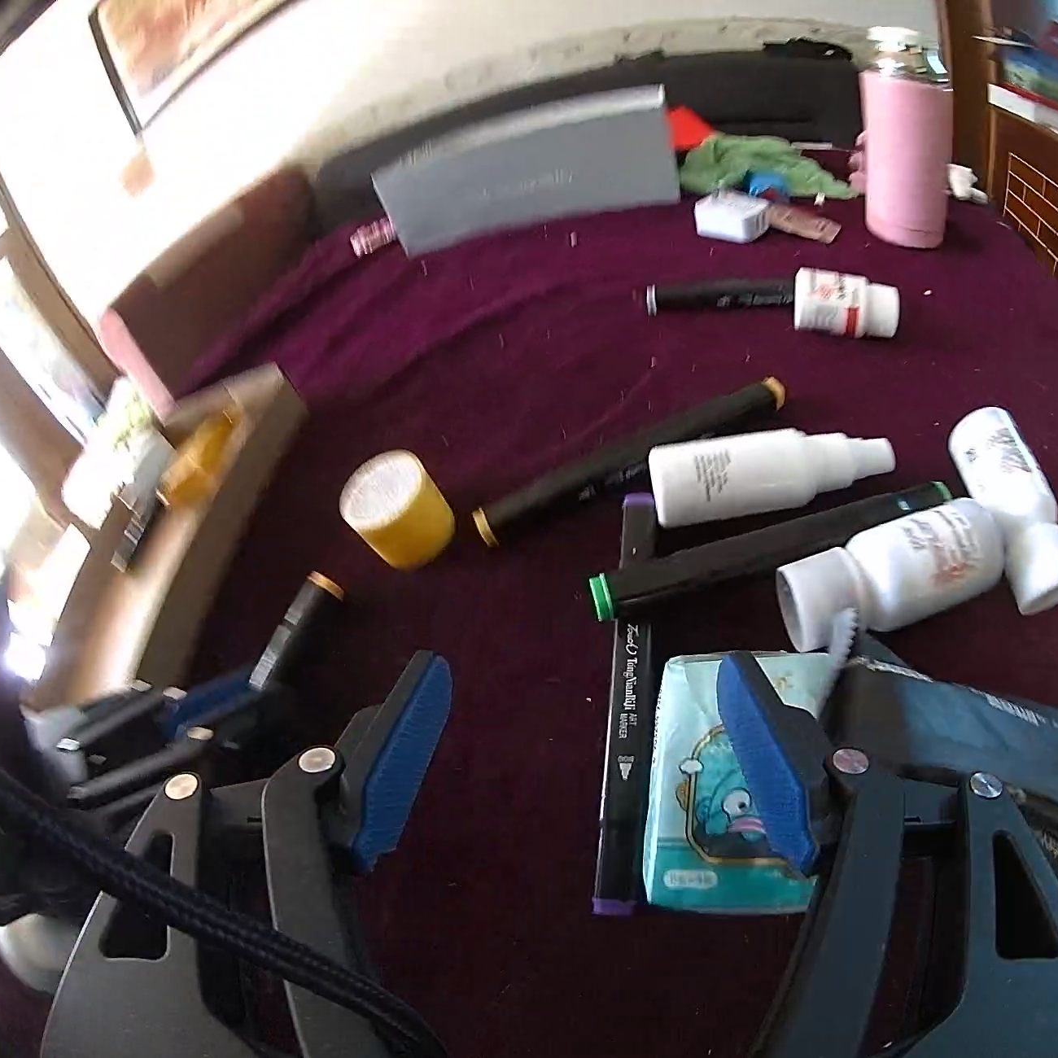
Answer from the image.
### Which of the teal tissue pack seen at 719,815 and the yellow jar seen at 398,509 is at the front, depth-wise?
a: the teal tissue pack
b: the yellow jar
a

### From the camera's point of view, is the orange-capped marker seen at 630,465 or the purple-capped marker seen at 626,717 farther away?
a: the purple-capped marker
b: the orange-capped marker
b

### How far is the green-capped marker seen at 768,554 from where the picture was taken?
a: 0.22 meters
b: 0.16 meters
b

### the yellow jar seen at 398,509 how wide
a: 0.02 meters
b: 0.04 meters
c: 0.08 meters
b

